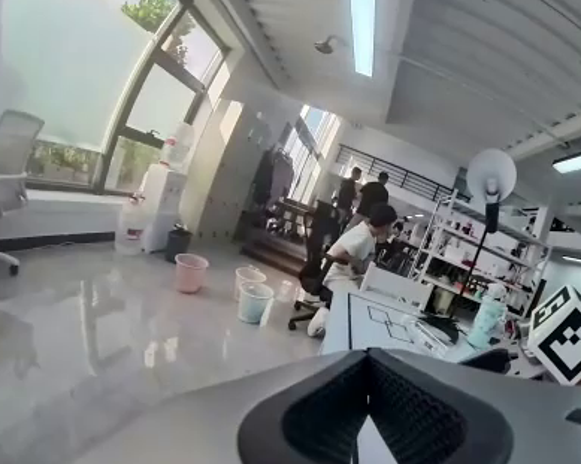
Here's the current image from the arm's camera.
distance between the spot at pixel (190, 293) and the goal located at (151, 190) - No goal visible
